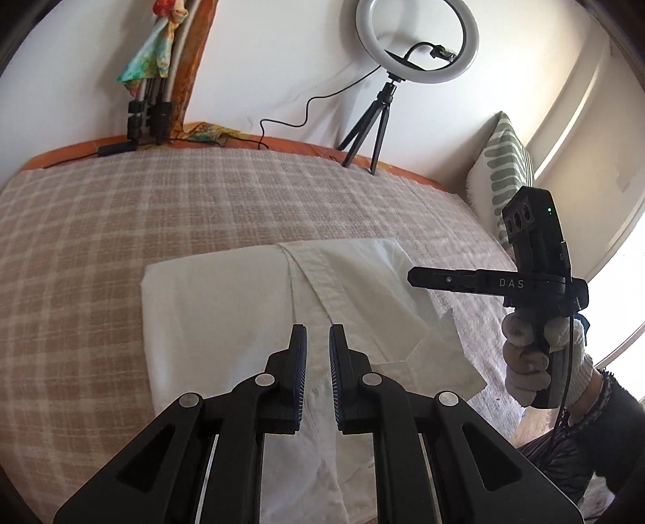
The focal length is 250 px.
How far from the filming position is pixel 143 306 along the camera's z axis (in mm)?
153

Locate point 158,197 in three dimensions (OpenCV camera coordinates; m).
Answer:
(-0.180, -0.078, 0.232)

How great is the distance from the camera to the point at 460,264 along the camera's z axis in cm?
39.8

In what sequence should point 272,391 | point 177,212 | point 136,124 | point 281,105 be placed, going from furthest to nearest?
point 281,105 > point 136,124 > point 177,212 > point 272,391

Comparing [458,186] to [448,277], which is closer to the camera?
[448,277]

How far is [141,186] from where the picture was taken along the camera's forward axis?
23.1 cm

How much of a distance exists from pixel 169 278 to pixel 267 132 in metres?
0.388

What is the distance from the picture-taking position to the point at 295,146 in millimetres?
460

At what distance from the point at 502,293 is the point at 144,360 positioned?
0.839ft

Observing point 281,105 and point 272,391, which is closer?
point 272,391

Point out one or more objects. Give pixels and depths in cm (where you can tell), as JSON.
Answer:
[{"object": "ring light", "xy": [417, 40]}, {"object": "small tripod", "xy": [363, 133], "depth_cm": 43.4}, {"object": "white garment", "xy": [225, 306], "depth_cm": 16.3}, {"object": "checked bed cover", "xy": [121, 222], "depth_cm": 19.1}, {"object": "green-patterned pillow", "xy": [504, 169], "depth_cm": 64.5}, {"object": "colourful scarf", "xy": [149, 59]}]

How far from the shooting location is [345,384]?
77 millimetres

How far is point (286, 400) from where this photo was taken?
0.232 feet

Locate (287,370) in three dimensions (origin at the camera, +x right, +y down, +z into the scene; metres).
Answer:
(-0.011, 0.038, 0.085)

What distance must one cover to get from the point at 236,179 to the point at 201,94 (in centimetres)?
19.9

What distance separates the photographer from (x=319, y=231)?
29.6cm

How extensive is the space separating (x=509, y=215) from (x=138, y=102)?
0.504 metres

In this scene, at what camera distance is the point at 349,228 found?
327 mm
